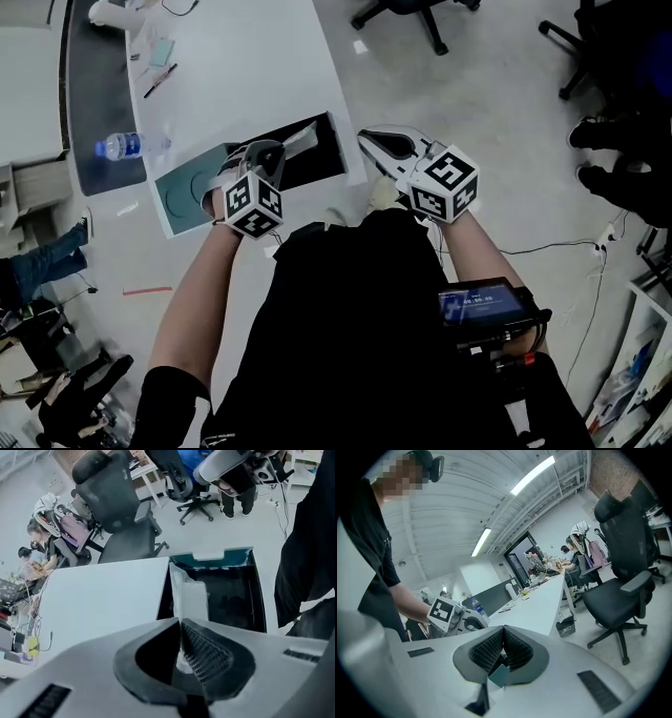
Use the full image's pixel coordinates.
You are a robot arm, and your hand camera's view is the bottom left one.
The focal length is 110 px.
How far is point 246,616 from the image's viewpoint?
147mm

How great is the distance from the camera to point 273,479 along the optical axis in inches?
3.47

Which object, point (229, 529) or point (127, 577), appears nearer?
point (127, 577)

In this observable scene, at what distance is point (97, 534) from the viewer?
96.94 inches

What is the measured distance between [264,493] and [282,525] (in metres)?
0.780

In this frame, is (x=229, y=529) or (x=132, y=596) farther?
(x=229, y=529)

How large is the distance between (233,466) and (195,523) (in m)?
1.507

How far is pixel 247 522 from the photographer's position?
109.0 centimetres

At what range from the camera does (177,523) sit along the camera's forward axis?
152.4 cm

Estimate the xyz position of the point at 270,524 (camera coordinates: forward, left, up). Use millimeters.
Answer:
(955, -1248, 685)

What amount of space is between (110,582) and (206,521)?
1.483m

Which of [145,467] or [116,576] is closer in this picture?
[116,576]

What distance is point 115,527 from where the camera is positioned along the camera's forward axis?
931 millimetres

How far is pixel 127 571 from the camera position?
0.289 meters

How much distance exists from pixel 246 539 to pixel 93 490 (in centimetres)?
155.2

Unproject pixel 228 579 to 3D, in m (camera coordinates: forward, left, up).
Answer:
(0.177, -0.102, 0.005)

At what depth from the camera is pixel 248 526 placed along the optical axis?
106.9 centimetres

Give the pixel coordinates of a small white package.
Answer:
(188,591)
